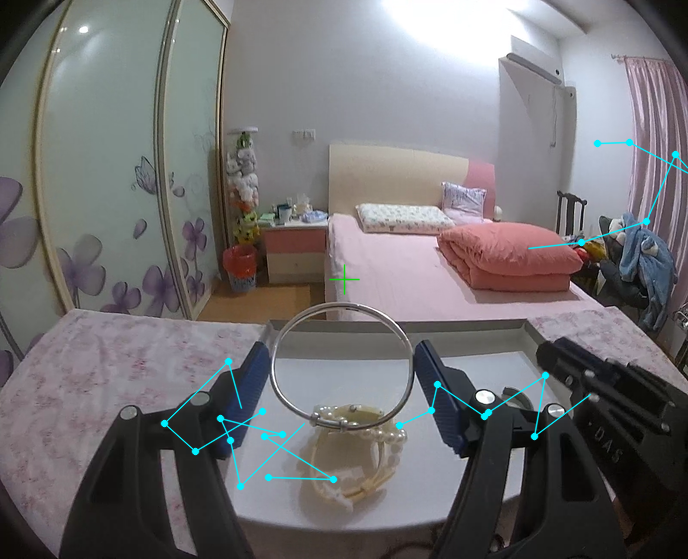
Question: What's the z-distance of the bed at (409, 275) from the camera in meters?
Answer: About 1.19 metres.

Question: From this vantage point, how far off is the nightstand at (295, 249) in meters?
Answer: About 1.86 metres.

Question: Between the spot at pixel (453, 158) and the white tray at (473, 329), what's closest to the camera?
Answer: The white tray at (473, 329).

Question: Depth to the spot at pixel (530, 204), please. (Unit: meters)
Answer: About 2.17 metres.

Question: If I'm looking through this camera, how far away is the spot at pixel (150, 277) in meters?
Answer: About 1.08 metres.

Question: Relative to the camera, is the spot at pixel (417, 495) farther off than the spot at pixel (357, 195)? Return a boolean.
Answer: False

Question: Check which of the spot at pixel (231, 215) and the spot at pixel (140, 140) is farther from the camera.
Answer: The spot at pixel (231, 215).

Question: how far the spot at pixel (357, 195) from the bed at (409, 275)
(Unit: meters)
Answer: About 1.05 metres.

